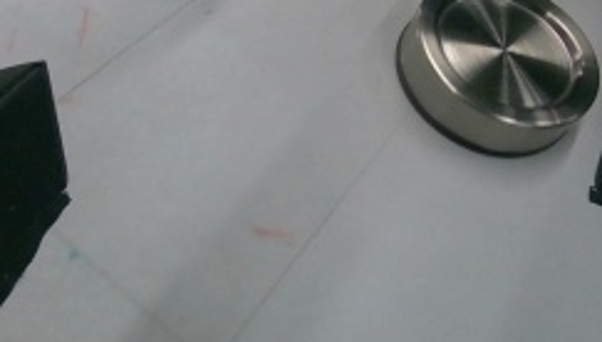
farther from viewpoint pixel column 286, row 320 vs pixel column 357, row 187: Pixel column 357, row 187.
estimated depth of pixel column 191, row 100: 184 mm.
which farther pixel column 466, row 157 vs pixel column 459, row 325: Pixel column 466, row 157.
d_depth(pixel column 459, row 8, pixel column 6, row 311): 59 mm.
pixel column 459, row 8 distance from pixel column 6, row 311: 181 mm.
